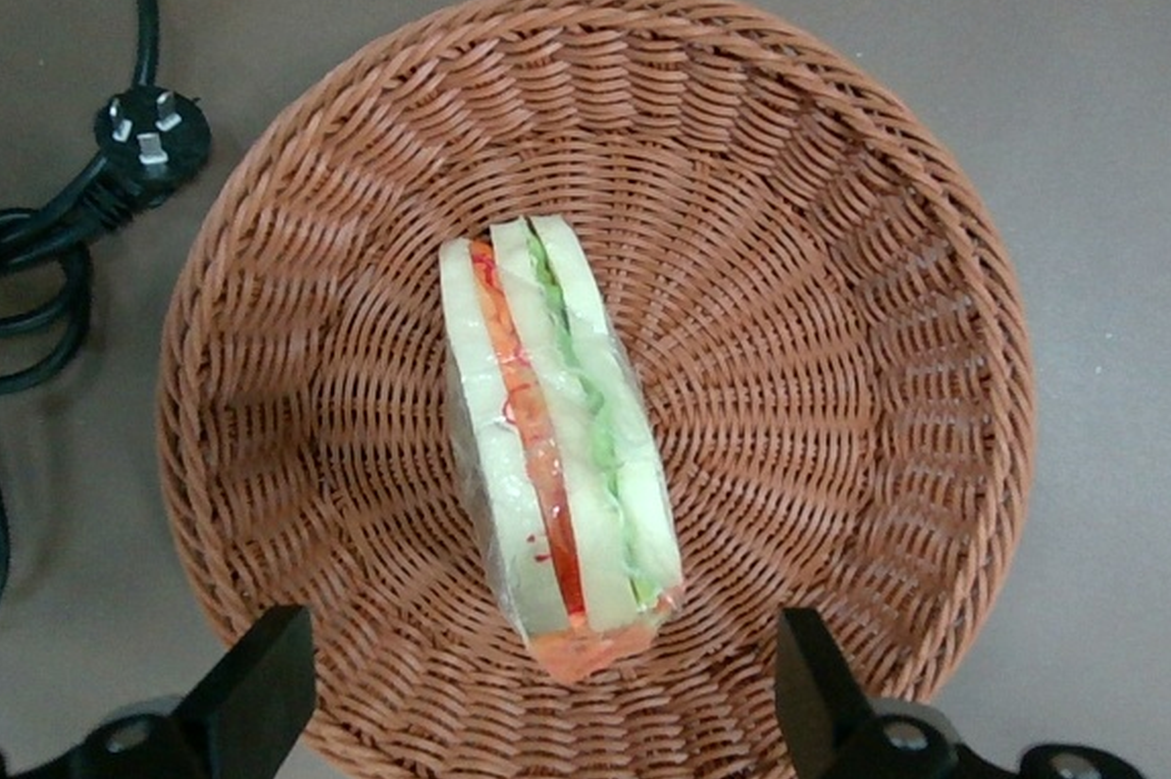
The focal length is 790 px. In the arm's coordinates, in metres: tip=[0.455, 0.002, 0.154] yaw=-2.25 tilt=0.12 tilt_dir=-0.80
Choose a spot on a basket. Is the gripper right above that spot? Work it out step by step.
Basket: pixel (872, 276)
Where the gripper would land: (560, 561)
Offset right in the picture ≈ 0.112 m
Offset up in the picture ≈ 0.080 m
Picture right, in the arm's axes = (cos(yaw), sin(yaw)) = (cos(-2.25), sin(-2.25)) = (-0.628, -0.778)
Picture up, in the arm's axes = (-sin(yaw), cos(yaw)) = (0.778, -0.628)
Move = offset right * picture right + offset up * picture up = 0.112 * (-0.628, -0.778) + 0.080 * (0.778, -0.628) = (-0.008, -0.137) m
New position = tip + move = (0.455, 0.002) + (-0.008, -0.137) = (0.447, -0.135) m
Distance to move = sqrt((-0.008)^2 + (-0.137)^2) = 0.137 m
Lined up (within 0.02 m)? 0.137 >= 0.02, so no
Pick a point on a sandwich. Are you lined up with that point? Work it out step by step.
Sandwich: pixel (555, 461)
Where the gripper would land: (560, 561)
Offset right in the picture ≈ -0.002 m
Offset up in the picture ≈ 0.024 m
Picture right, in the arm's axes = (cos(yaw), sin(yaw)) = (cos(-2.25), sin(-2.25)) = (-0.628, -0.778)
Picture up, in the arm's axes = (-sin(yaw), cos(yaw)) = (0.778, -0.628)
Move = offset right * picture right + offset up * picture up = -0.002 * (-0.628, -0.778) + 0.024 * (0.778, -0.628) = (0.020, -0.014) m
New position = tip + move = (0.455, 0.002) + (0.020, -0.014) = (0.475, -0.012) m
Distance to move = sqrt(0.020^2 + (-0.014)^2) = 0.024 m
Lined up (within 0.02 m)? 0.024 >= 0.02, so no
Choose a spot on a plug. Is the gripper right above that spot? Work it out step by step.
Plug: pixel (145, 133)
Where the gripper would land: (560, 561)
Offset right in the picture ≈ -0.147 m
Offset up in the picture ≈ 0.131 m
Picture right, in the arm's axes = (cos(yaw), sin(yaw)) = (cos(-2.25), sin(-2.25)) = (-0.628, -0.778)
Picture up, in the arm's axes = (-sin(yaw), cos(yaw)) = (0.778, -0.628)
Move = offset right * picture right + offset up * picture up = -0.147 * (-0.628, -0.778) + 0.131 * (0.778, -0.628) = (0.194, 0.032) m
New position = tip + move = (0.455, 0.002) + (0.194, 0.032) = (0.649, 0.034) m
Distance to move = sqrt(0.194^2 + 0.032^2) = 0.197 m
Lined up (within 0.02 m)? 0.197 >= 0.02, so no
